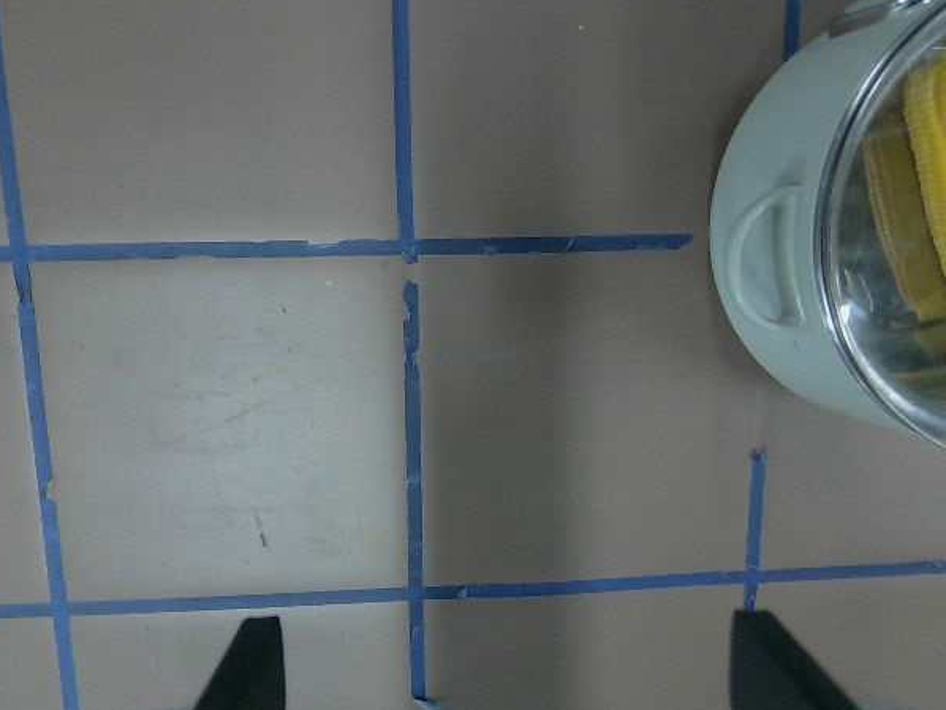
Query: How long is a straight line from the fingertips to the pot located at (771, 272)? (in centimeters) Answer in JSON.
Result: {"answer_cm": 29.1}
